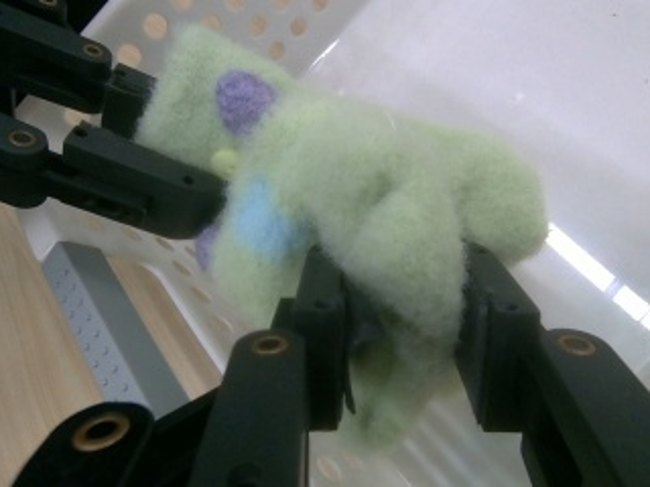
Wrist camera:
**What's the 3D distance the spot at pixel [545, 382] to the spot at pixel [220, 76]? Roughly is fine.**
86 mm

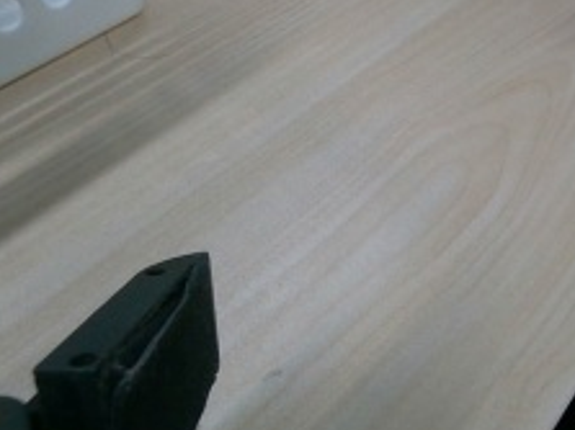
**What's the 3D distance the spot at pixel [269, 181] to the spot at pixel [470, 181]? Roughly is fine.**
60 mm

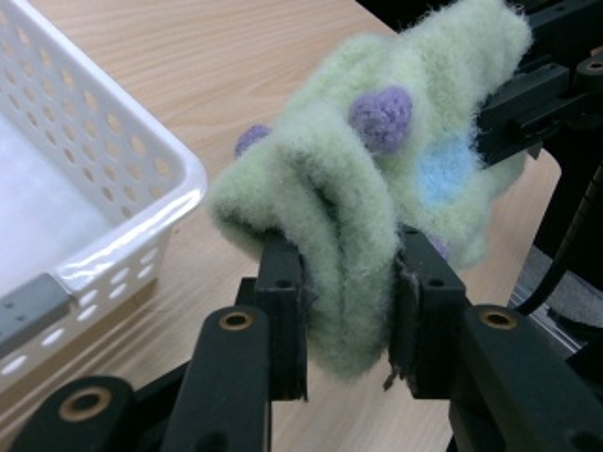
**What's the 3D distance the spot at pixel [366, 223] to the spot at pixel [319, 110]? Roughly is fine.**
27 mm

